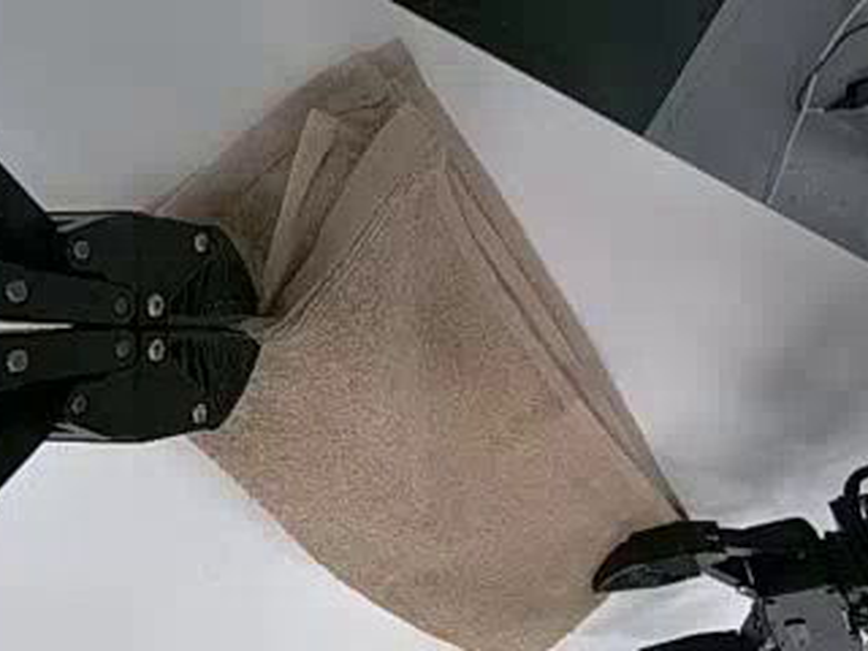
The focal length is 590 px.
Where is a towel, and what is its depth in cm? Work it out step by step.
Location: (429, 440)
Opposite edges: (244, 484), (551, 285)
Size in the image = √((551 - 244)² + (484 - 285)²) = 366 px
True size ≈ 18.2 cm
Depth = focal length · true size / size in the image = 590 · 18.2 / 366 = 29.3 cm
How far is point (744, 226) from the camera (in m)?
0.322
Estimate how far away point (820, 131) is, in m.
1.276
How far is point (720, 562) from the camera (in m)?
0.380
